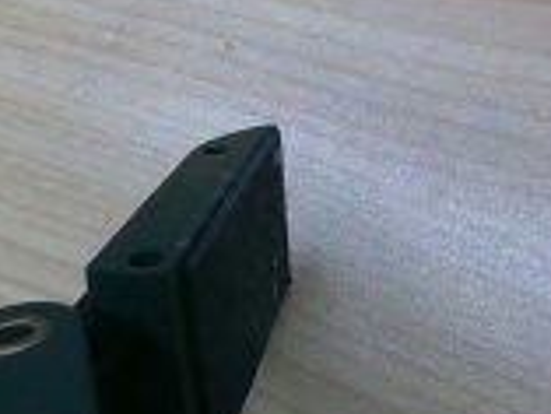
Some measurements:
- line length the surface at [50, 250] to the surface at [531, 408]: 7.1 cm
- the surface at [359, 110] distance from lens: 11.9 cm
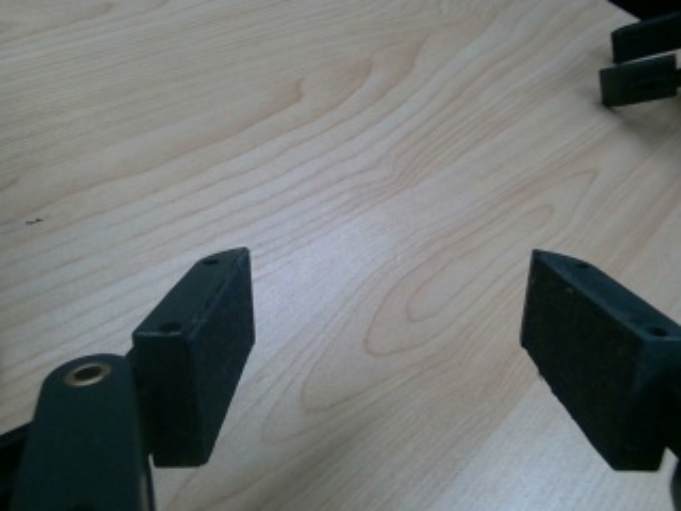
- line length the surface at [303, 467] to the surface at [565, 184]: 19.0 cm
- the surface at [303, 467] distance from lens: 13.3 cm
